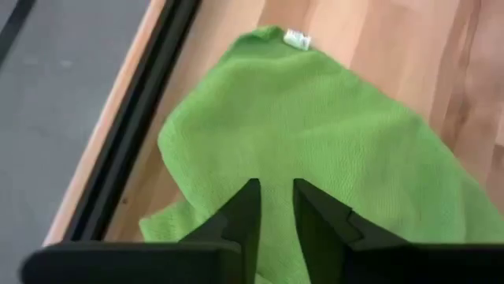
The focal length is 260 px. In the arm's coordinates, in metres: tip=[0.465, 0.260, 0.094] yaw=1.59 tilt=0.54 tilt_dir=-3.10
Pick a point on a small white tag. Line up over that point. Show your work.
Small white tag: pixel (297, 38)
Where the gripper would land: (270, 191)
Offset right in the picture ≈ 0.024 m
Offset up in the picture ≈ 0.126 m
Picture right, in the arm's axes = (cos(yaw), sin(yaw)) = (cos(1.59), sin(1.59)) = (-0.019, 1.000)
Picture up, in the arm's axes = (-sin(yaw), cos(yaw)) = (-1.000, -0.019)
Move = offset right × picture right + offset up × picture up = 0.024 × (-0.019, 1.000) + 0.126 × (-1.000, -0.019) = (-0.126, 0.022) m
Target = tip + move = (0.465, 0.260) + (-0.126, 0.022) = (0.339, 0.282) m
Distance to move = √((-0.126)² + 0.022²) = 0.128 m
Lined up before the move (within 0.02 m)? 0.128 ≥ 0.02, so no
